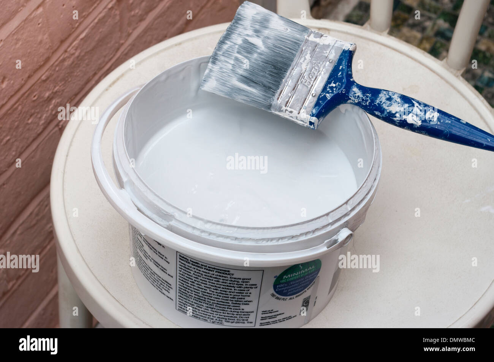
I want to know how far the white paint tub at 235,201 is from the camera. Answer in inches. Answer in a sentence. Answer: The estimated depth of the white paint tub at 235,201 from the camera is 29.5 inches.
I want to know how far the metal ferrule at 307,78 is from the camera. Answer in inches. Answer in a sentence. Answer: The estimated depth of the metal ferrule at 307,78 from the camera is 29.5 inches.
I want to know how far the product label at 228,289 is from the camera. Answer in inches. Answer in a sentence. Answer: The estimated depth of the product label at 228,289 from the camera is 27.6 inches.
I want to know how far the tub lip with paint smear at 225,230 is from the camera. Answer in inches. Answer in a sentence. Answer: The estimated depth of the tub lip with paint smear at 225,230 from the camera is 26.1 inches.
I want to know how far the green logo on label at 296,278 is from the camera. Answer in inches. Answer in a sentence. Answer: The estimated depth of the green logo on label at 296,278 from the camera is 27.9 inches.
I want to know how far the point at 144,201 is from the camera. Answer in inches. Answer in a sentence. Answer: The estimated depth of the point at 144,201 from the camera is 26.8 inches.
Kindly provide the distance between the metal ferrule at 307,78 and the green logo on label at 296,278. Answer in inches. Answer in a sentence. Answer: The distance of the metal ferrule at 307,78 from the green logo on label at 296,278 is about 6.4 inches.
